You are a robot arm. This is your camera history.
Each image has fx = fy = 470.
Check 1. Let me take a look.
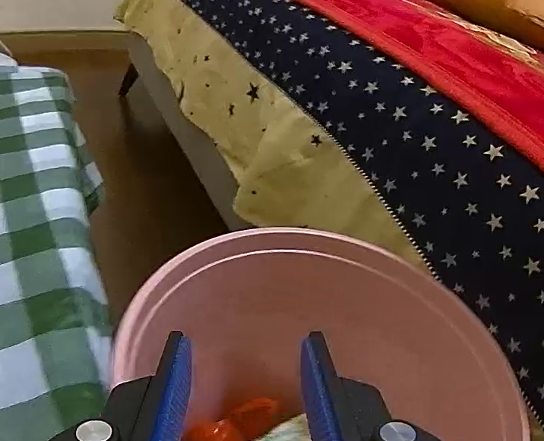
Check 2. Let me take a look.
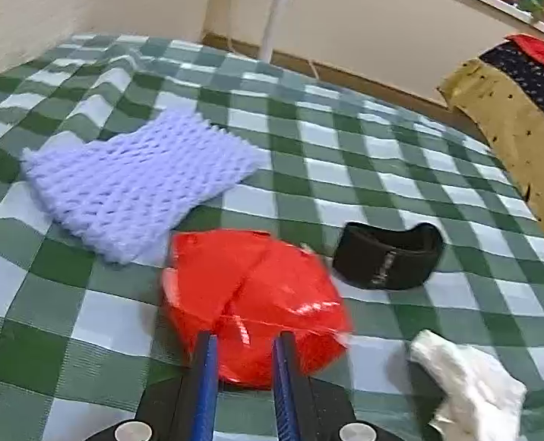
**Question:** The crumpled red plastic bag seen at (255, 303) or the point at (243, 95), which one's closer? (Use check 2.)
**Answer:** the crumpled red plastic bag seen at (255, 303)

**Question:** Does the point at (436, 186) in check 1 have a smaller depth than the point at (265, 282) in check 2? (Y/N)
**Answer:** N

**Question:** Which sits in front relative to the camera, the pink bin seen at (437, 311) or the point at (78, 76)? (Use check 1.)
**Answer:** the pink bin seen at (437, 311)

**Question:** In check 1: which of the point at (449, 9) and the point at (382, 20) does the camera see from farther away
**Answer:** the point at (449, 9)

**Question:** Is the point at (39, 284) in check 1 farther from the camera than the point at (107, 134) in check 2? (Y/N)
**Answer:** N

